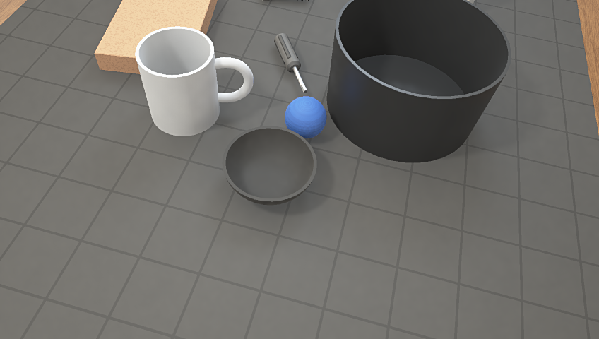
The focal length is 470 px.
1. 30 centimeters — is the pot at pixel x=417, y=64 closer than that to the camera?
no
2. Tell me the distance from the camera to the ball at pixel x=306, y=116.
about 46.0 centimeters
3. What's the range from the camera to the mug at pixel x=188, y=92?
about 43.7 centimeters
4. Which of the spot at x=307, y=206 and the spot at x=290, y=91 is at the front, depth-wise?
the spot at x=307, y=206
